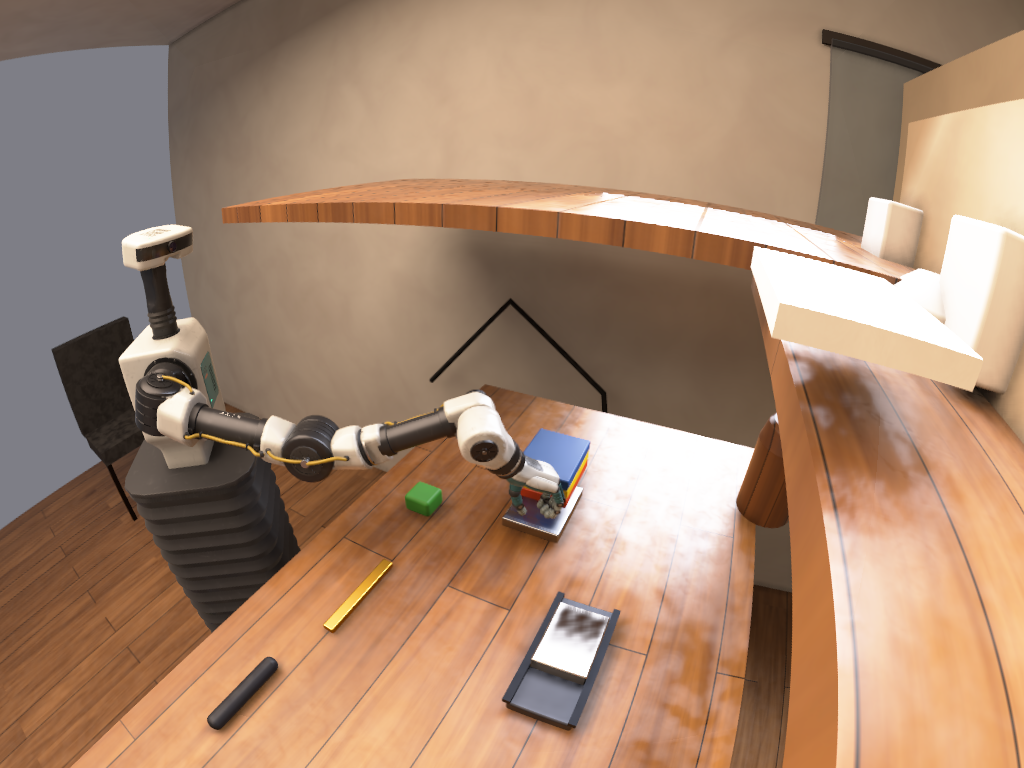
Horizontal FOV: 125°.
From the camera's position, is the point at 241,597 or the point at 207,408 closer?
the point at 207,408

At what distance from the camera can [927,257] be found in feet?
1.831

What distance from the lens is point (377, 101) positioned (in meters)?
1.733

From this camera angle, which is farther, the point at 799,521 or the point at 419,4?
the point at 419,4

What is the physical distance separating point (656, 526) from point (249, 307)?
2.767 metres

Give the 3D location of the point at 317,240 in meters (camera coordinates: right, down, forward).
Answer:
(-0.999, -0.737, 2.192)

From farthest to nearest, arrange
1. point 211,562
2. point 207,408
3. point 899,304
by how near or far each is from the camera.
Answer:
point 211,562 → point 207,408 → point 899,304

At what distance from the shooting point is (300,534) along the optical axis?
218.4 centimetres

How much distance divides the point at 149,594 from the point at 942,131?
3.134 meters

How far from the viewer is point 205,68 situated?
6.678 ft

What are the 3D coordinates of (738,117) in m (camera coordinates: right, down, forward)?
(0.741, -0.872, 1.239)

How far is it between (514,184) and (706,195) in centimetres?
66.7

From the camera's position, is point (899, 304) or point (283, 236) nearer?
point (899, 304)

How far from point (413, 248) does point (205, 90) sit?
196.3cm

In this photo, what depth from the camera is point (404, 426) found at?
77.1 centimetres

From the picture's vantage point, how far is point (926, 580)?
0.554 feet

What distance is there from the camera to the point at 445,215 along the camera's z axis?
2.395 ft

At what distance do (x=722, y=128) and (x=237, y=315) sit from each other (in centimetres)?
296.6

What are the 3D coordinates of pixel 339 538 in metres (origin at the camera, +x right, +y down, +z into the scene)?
(-0.340, 0.304, 0.847)

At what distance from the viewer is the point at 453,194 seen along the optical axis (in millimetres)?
897

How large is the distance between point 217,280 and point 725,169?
306.1cm

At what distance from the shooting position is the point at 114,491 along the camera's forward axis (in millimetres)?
2238

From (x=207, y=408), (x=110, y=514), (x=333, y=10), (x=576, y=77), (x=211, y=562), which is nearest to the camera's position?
(x=207, y=408)
